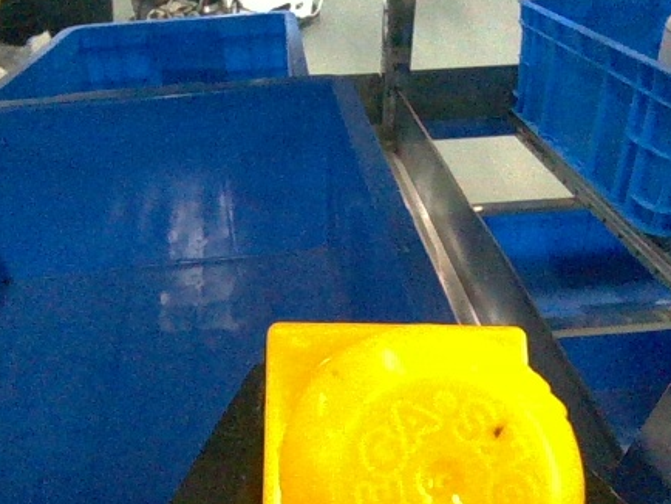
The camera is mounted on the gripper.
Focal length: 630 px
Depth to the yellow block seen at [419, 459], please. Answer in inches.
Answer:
about 2.4 in
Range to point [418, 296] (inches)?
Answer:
about 11.3 in
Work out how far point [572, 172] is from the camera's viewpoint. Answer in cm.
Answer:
about 80.7 cm
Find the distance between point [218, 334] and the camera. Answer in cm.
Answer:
about 50.9 cm
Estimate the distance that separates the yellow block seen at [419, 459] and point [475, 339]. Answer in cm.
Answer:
about 1.6 cm
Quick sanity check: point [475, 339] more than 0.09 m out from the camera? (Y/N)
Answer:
N
